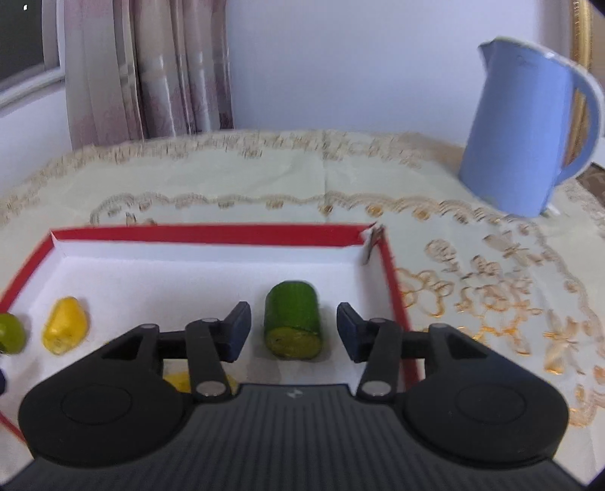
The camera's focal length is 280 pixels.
### Compute the depth of the red box located at (212, 234) in camera coordinates. Round it. Say it as you would aloud.
twenty-one centimetres

### checking depth order, the spot at pixel (477, 58) or the spot at pixel (522, 185) nearer the camera?
the spot at pixel (522, 185)

### How far back from the lens is the spot at pixel (98, 140)? Round it. Say it as you would aloud.
sixty-five centimetres

